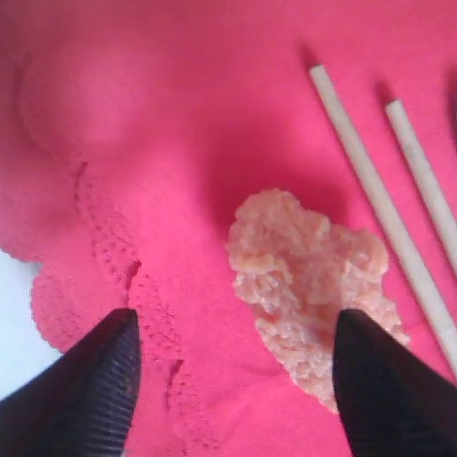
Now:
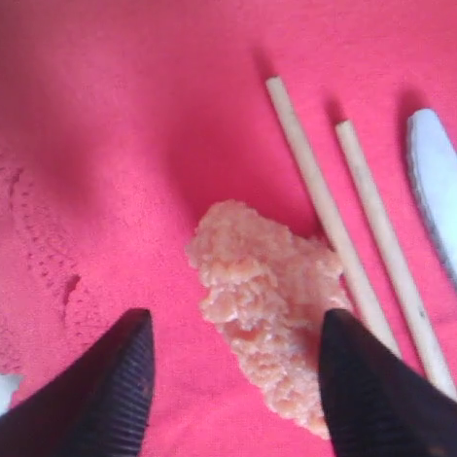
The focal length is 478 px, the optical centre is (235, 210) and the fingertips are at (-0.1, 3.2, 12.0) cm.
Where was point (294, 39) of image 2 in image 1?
[337, 26]
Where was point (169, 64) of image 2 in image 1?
[214, 60]
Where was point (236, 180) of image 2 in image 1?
[278, 168]
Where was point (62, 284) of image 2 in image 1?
[125, 270]
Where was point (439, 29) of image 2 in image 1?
out of view
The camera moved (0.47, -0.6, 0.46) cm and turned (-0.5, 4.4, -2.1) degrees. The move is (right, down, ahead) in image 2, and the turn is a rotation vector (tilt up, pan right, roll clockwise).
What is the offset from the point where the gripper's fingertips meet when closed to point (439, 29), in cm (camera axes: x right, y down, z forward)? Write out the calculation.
Same point in image 1: out of view, so can't triangulate
Depth ≈ 13.4 cm
Right of the camera = (x - centre x) · depth / focal length = (439 - 235) · 13.4 / 478 = 5.7 cm
Down from the camera = (y - centre y) · depth / focal length = (29 - 210) · 13.4 / 478 = -5.1 cm
From the fingertips = (right, down, depth) - fingertips = (5.7, -5.1, 13.4) - (-0.1, 3.2, 12.0) = (5.8, -8.3, 1.4) cm
Is that point where the fingertips would close? no
